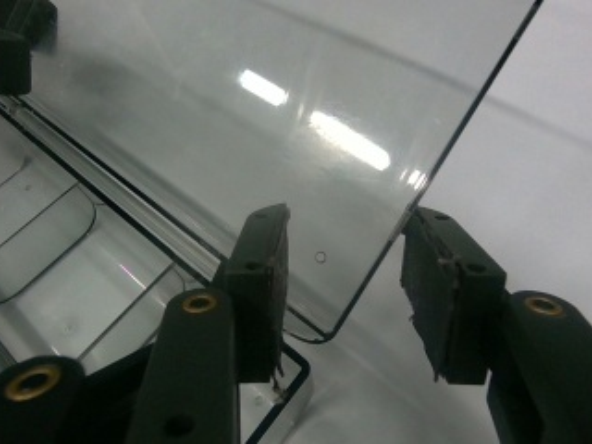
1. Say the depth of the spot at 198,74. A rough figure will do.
The spot at 198,74 lies at roughly 9 in from the camera.
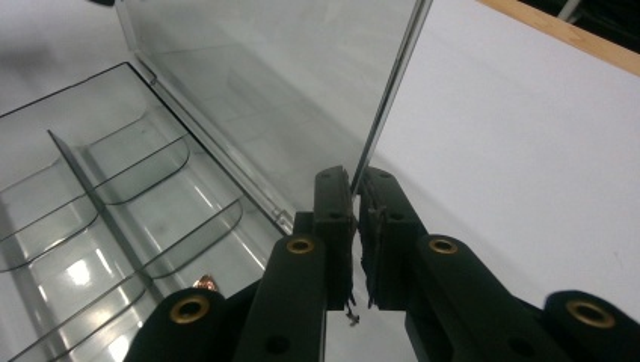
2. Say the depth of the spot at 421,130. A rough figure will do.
The spot at 421,130 lies at roughly 10 in from the camera.
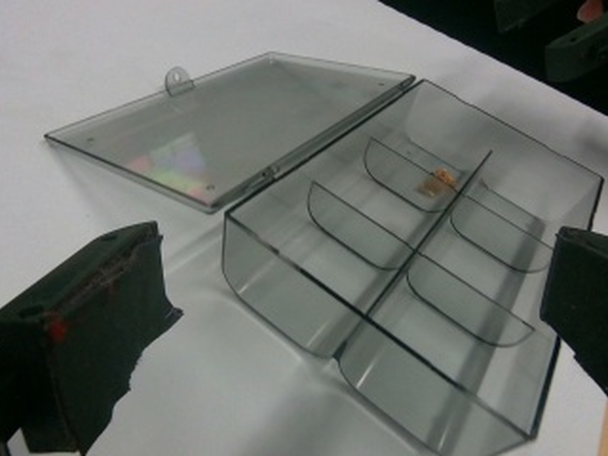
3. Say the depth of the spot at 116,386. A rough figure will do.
The spot at 116,386 lies at roughly 3 in from the camera.
